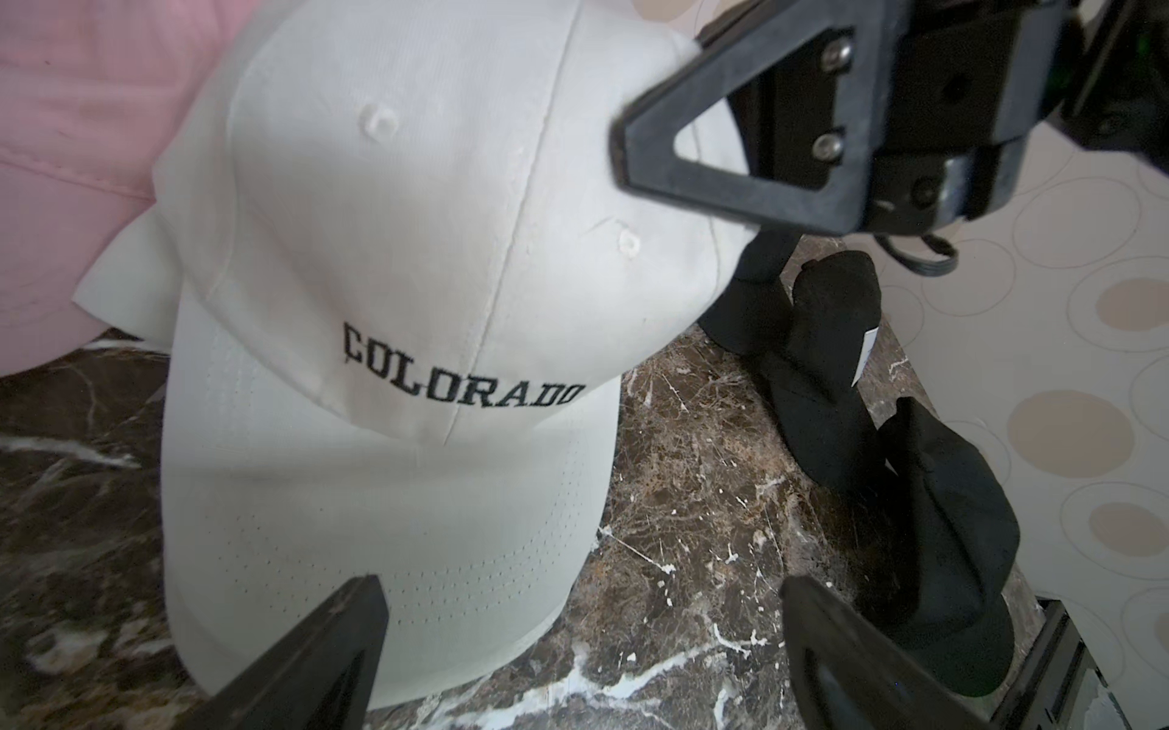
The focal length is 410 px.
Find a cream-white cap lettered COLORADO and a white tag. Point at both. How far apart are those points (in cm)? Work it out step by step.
Cream-white cap lettered COLORADO: pixel (432, 287), depth ≈ 10.2 cm
White tag: pixel (870, 336), depth ≈ 36.0 cm
Difference in the image plane ≈ 29.3 cm
Depth difference = 36.0 - 10.2 = 25.8 cm
Distance = √(difference in the image plane² + depth difference²) = √(29.3² + 25.8²) = 39.0 cm
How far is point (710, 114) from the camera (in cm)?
11.3
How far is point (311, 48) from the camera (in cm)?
9.6
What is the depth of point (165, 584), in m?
0.135
